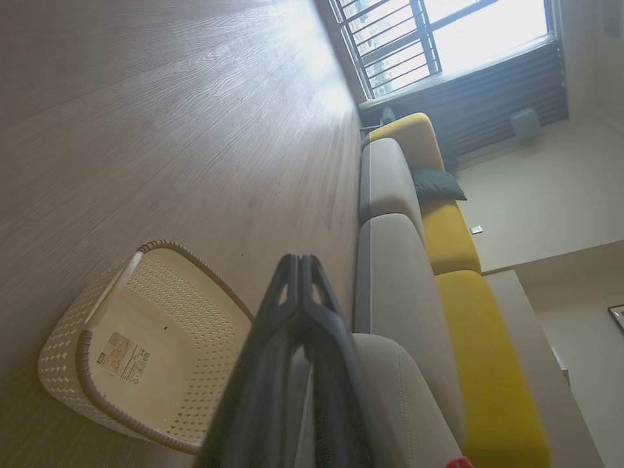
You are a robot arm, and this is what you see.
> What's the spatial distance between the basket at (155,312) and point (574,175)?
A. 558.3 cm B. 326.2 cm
B.
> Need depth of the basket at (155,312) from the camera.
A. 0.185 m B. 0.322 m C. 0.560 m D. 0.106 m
C.
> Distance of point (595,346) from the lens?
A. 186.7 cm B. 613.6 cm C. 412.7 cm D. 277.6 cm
A.
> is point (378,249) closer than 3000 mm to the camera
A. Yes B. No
A.
